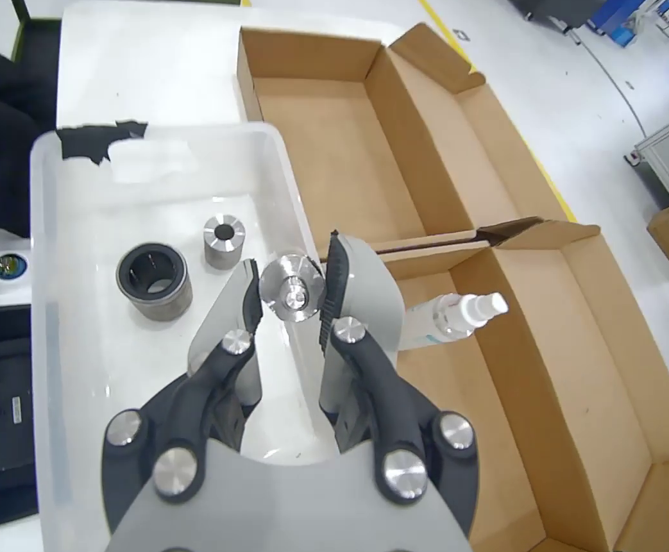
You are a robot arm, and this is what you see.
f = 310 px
range to the bin near (41, 295) - 17.0 cm
depth at pixel (612, 275) - 44.5 cm
pixel (400, 65) camera range - 42.8 cm
shallower of pixel (52, 463) and pixel (90, 265) - pixel (52, 463)
pixel (17, 131) distance from lens - 36.6 cm
pixel (331, 118) camera distance - 42.9 cm
depth of pixel (31, 524) - 34.3 cm
